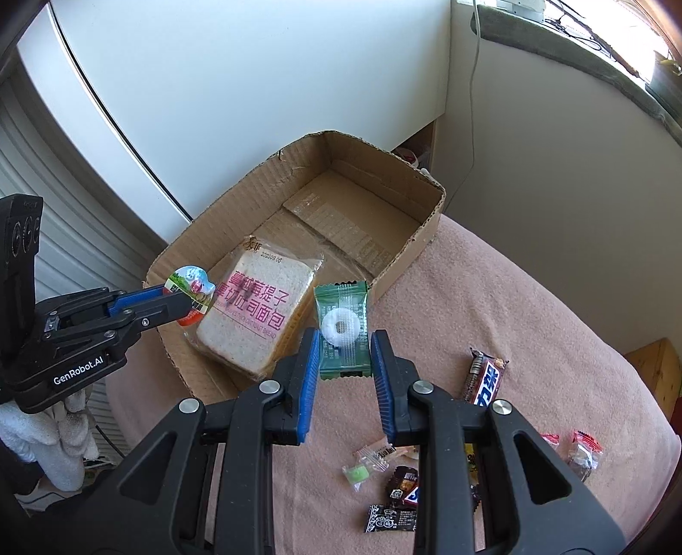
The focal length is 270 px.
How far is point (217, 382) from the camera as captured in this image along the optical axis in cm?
19.8

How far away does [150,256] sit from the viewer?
0.38 m

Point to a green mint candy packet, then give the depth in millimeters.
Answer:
[342,329], 119 millimeters

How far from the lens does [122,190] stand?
0.603ft

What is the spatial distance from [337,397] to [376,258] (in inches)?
5.07

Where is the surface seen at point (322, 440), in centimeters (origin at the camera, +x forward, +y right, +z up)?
(18.7, -1.5, -13.3)

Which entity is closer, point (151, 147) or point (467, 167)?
point (151, 147)

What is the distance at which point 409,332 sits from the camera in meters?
0.22

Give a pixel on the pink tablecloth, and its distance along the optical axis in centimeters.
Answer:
[534, 308], 20.4 centimeters

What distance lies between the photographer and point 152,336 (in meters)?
0.25

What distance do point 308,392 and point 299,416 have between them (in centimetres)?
1.0

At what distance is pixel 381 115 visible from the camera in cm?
41.0

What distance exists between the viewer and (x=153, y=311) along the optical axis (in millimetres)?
133

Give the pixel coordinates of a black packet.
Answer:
[390,519]

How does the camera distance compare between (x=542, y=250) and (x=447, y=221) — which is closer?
(x=447, y=221)

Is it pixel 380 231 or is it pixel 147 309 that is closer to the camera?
pixel 147 309

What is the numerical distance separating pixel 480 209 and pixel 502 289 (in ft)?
1.80

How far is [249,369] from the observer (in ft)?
0.60

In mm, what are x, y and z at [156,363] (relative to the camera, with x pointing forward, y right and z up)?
(235, -208, -98)

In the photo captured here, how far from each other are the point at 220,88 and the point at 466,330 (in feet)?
1.10
